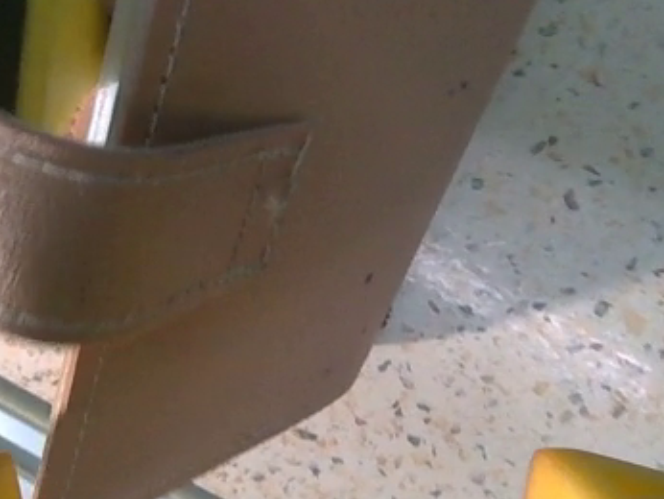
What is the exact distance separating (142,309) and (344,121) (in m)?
0.038

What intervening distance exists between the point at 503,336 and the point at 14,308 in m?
0.108

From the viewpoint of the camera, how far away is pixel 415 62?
0.107 meters

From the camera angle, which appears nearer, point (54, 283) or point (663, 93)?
point (54, 283)

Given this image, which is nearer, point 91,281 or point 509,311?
point 91,281

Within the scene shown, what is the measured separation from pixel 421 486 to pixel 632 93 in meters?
0.096

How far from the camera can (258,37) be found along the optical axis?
0.081 meters

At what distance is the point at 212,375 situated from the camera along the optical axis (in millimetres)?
107

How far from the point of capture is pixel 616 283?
147 mm

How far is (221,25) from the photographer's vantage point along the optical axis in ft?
0.252

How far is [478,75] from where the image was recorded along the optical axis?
0.123 meters

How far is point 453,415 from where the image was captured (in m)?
0.166

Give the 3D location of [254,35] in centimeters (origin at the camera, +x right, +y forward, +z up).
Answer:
(-0.9, 8.1, 2.3)

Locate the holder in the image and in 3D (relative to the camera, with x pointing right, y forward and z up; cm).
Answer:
[334,70], at (0.0, 9.4, 2.3)

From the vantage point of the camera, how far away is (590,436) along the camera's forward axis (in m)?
0.161

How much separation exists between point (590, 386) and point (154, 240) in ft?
0.362

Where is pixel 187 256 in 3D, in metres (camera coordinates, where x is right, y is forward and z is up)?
(-0.016, 0.082, -0.001)

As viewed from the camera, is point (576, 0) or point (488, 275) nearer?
point (576, 0)
